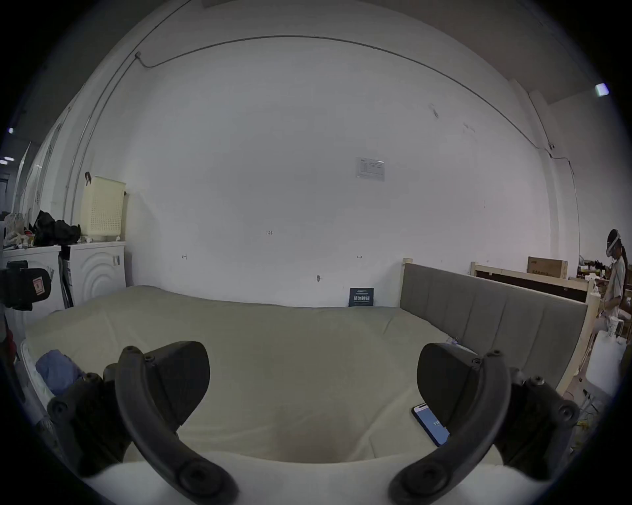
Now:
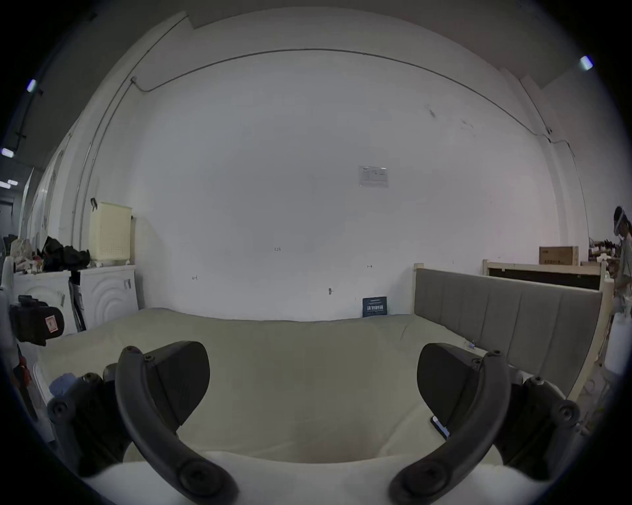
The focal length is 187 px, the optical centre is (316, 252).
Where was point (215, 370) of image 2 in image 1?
hidden
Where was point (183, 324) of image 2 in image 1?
[170, 304]
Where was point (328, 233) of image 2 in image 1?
[321, 221]
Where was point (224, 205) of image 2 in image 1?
[219, 185]
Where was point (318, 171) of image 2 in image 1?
[316, 158]
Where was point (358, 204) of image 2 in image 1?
[353, 195]
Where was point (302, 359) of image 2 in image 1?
[287, 343]
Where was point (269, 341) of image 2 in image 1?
[255, 324]
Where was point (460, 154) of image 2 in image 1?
[459, 157]
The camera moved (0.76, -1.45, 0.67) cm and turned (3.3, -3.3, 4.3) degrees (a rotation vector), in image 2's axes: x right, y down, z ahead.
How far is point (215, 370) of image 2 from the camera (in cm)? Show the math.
Match in image 1: hidden, so can't triangulate
Depth by eye ≈ 52.9 cm
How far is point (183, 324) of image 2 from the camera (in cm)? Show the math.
Match in image 1: (170, 304)
Lens distortion: too large to triangulate
Depth by eye ≈ 90.8 cm
